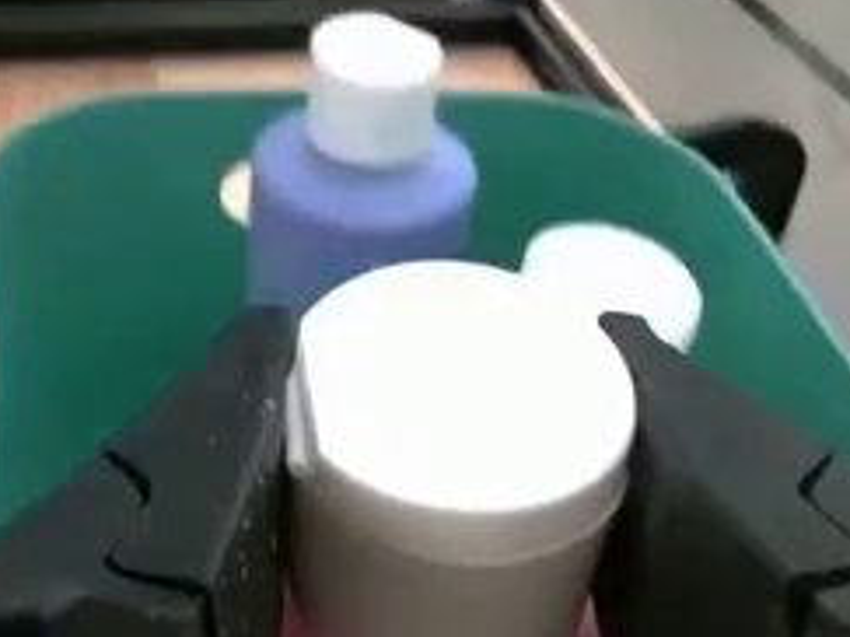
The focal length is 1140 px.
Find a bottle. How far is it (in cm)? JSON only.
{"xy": [362, 173], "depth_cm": 23.6}
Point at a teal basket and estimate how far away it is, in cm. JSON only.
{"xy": [103, 229], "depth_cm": 30.5}
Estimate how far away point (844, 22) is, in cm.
266.2
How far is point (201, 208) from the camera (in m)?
0.314
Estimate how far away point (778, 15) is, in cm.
266.0
